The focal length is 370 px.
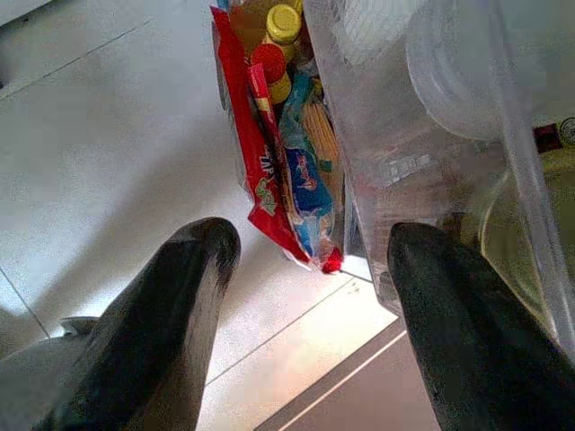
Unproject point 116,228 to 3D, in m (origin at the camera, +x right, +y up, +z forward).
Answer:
(-0.293, -0.032, 0.635)

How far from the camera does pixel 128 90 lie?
647 millimetres

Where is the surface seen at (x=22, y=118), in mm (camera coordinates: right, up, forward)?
(-446, 156, 621)

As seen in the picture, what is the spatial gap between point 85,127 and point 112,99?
0.068 m

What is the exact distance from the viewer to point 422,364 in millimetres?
80

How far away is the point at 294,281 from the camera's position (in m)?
0.688

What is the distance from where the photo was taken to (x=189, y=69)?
66.2cm

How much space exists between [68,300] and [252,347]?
328 millimetres

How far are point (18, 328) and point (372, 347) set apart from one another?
63.5 cm

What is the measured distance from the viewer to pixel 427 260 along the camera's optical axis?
0.256ft

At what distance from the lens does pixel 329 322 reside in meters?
0.704

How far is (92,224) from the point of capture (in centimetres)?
63.0

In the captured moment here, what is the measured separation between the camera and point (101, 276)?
630mm

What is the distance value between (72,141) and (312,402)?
2.114 feet

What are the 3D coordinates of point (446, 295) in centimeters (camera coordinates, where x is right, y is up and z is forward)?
(3.0, -1.6, 6.8)

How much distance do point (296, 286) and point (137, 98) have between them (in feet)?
1.468

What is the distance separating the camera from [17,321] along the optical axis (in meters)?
0.620

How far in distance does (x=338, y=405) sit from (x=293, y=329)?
0.560ft
